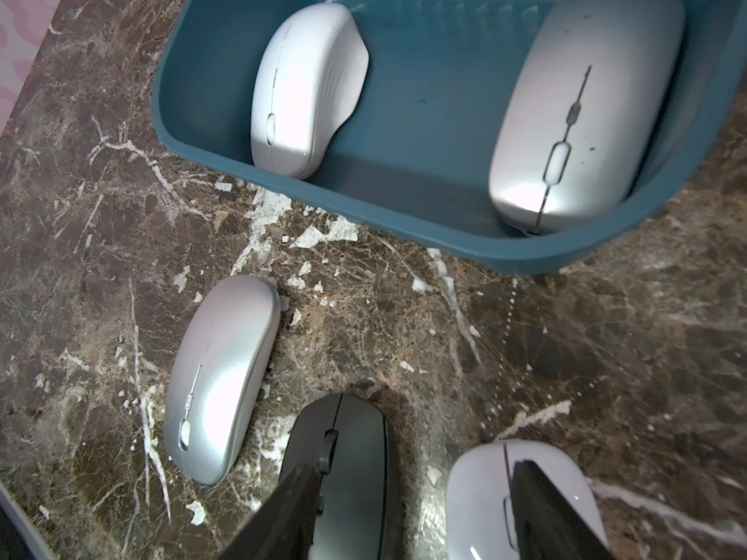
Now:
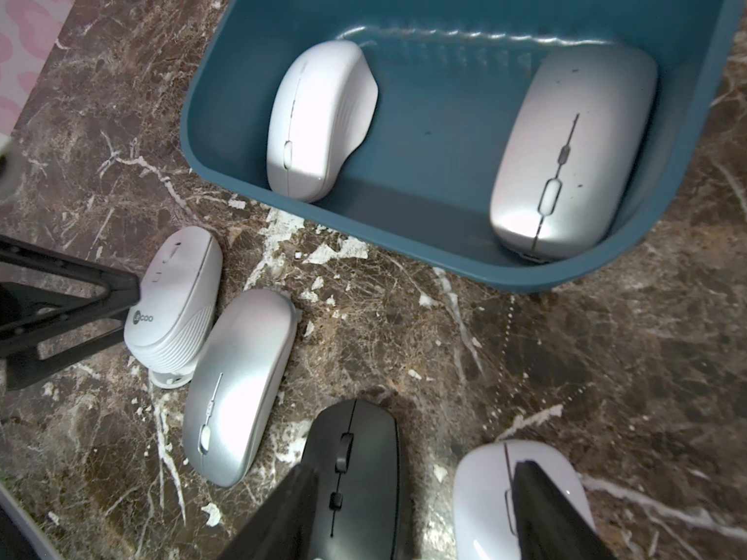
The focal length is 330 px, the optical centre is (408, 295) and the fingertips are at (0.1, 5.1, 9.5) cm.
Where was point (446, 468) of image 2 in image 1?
[440, 469]
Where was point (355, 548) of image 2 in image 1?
[337, 557]
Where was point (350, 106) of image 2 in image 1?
[338, 75]
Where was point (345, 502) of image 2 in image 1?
[327, 506]
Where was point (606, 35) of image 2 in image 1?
out of view
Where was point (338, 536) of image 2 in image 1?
[319, 543]
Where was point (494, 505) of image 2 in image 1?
[492, 514]
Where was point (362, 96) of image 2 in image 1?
[350, 64]
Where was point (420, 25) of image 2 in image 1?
out of view
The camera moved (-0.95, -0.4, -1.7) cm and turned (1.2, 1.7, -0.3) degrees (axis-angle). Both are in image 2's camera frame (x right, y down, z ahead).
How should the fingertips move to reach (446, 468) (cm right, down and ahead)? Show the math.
In image 1: (440, 469)
Lens distortion: small
Corrected for the turn = (440, 469) rotated by (-1.2, -1.7, 0.3) degrees = (430, 478)
Shift in x = 430 - 446 = -16 px
Pixels from centre = 430 - 408 = 22 px
Depth = (focal length * move right - pixels from centre * move ahead) / shift = (330 * (-0.95) - 22 * (-1.7)) / (-16) = (-313.5 - (-37.4)) / (-16) = -276.1 / (-16) = 17.3 cm
Right of the camera ≈ 2.0 cm
Down from the camera ≈ 8.5 cm
From the fingertips = (right, down, depth) - fingertips = (2.0, 8.5, 17.3) - (0.1, 5.1, 9.5) = (1.9, 3.4, 7.8) cm
Between the fingers? no
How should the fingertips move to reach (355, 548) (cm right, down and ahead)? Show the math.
In image 1: (337, 557)
Lens distortion: small
Corrected for the turn = (337, 557) rotated by (-1.2, -1.7, 0.3) degrees = (324, 570)
Shift in x = 324 - 355 = -31 px
Pixels from centre = 324 - 408 = -84 px
Depth = (focal length * move right - pixels from centre * move ahead) / shift = (330 * (-0.95) - (-84) * (-1.7)) / (-31) = (-313.5 - 142.8) / (-31) = -456.3 / (-31) = 14.7 cm
Right of the camera ≈ -2.4 cm
Down from the camera ≈ 10.6 cm
From the fingertips = (right, down, depth) - fingertips = (-2.4, 10.6, 14.7) - (0.1, 5.1, 9.5) = (-2.5, 5.5, 5.2) cm
Between the fingers? no
